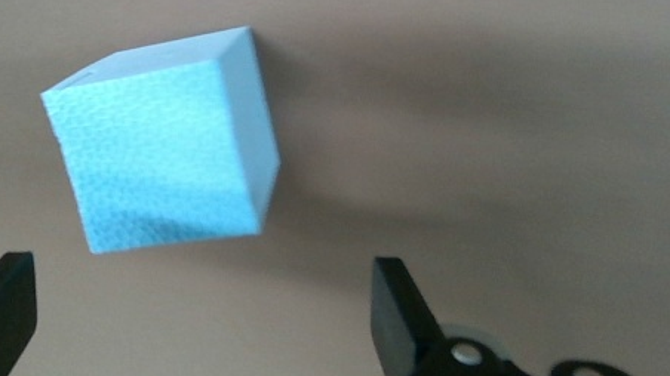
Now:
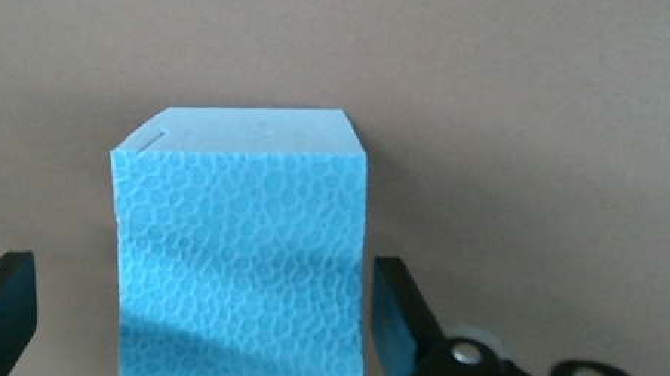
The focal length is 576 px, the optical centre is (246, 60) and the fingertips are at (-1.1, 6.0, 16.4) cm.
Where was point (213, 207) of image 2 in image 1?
[119, 118]
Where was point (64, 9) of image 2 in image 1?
out of view
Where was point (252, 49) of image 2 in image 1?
out of view
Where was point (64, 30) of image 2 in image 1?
[22, 9]
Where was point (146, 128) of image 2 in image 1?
[81, 72]
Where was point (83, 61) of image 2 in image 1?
[42, 30]
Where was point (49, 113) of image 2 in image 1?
[28, 78]
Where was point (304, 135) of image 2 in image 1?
[191, 53]
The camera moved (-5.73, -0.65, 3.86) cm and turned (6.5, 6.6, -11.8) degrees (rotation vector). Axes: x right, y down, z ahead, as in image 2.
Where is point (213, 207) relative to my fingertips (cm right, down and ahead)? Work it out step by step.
Same point in image 1: (119, 118)
Lens distortion: small
Corrected for the turn = (119, 118) rotated by (-6.5, -6.6, 11.8) degrees = (28, 152)
Disparity in x = 28 - 213 = -185 px
Pixels from centre = 28 - 246 = -218 px
Depth = (focal length · move right - pixels from centre · move ahead) / disparity = (576 · (-5.73) - (-218) · 3.86) / (-185) = (-3300.48 - (-841.48)) / (-185) = -2459 / (-185) = 13.3 cm
Right of the camera = (x - centre x) · depth / focal length = (213 - 246) · 13.3 / 576 = -0.8 cm
Down from the camera = (y - centre y) · depth / focal length = (207 - 60) · 13.3 / 576 = 3.4 cm
From the fingertips = (right, down, depth) - fingertips = (-0.8, 3.4, 13.3) - (-1.1, 6.0, 16.4) = (0.3, -2.6, -3.1) cm
Between the fingers? no
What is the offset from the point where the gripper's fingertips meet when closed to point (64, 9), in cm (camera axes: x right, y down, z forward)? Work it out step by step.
Same point in image 1: out of view, so can't triangulate
Estimated depth ≈ 19.4 cm
Right of the camera = (x - centre x) · depth / focal length = (64 - 246) · 19.4 / 576 = -6.1 cm
Down from the camera = (y - centre y) · depth / focal length = (9 - 60) · 19.4 / 576 = -1.7 cm
From the fingertips = (right, down, depth) - fingertips = (-6.1, -1.7, 19.4) - (-1.1, 6.0, 16.4) = (-5.0, -7.7, 3.0) cm
Between the fingers? no
